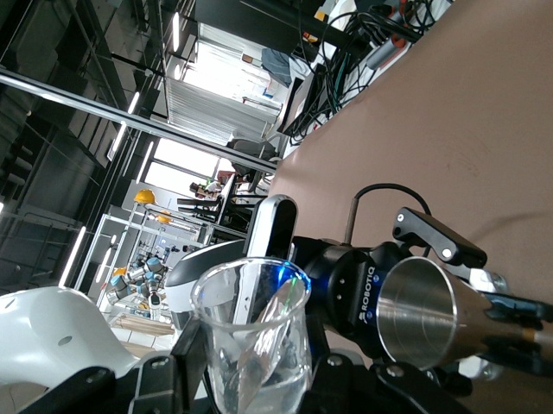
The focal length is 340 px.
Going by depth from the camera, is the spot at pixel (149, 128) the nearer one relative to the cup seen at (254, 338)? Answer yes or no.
No.
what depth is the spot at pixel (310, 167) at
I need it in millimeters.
935
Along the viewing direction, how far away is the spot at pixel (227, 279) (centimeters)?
16.4
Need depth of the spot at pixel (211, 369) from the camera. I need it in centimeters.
14.3
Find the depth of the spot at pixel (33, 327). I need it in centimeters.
40.4
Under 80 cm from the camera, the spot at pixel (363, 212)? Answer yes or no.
Yes.
